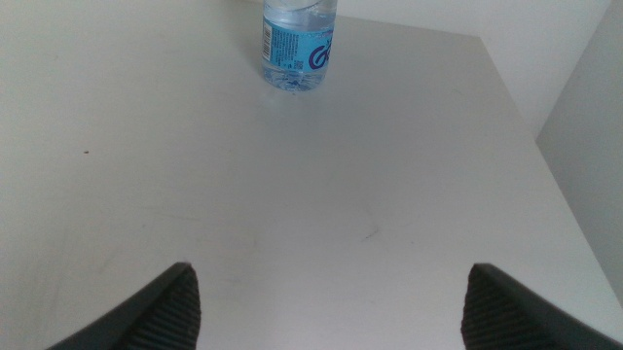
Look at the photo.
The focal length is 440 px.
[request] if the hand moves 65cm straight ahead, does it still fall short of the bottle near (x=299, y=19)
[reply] No
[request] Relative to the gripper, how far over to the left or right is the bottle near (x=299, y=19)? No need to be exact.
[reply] Left by 2cm
